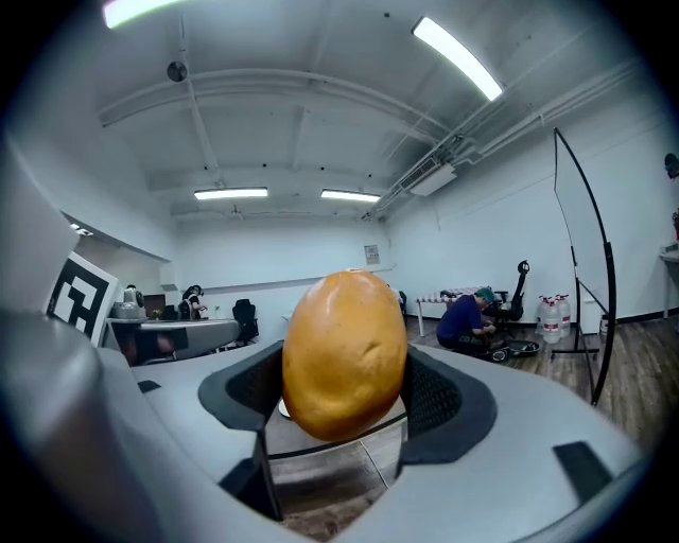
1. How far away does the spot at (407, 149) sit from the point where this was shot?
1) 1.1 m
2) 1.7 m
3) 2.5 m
3) 2.5 m
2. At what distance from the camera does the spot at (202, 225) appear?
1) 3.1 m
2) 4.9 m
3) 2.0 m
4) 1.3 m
1) 3.1 m
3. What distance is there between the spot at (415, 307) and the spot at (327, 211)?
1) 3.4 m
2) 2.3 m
1) 3.4 m
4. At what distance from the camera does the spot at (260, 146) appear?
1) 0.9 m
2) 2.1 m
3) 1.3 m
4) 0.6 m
2) 2.1 m
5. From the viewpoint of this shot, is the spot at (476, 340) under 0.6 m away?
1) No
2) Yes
1) No
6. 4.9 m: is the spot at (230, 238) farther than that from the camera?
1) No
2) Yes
1) No
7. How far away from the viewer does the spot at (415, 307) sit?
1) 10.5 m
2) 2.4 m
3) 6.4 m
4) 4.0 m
4) 4.0 m
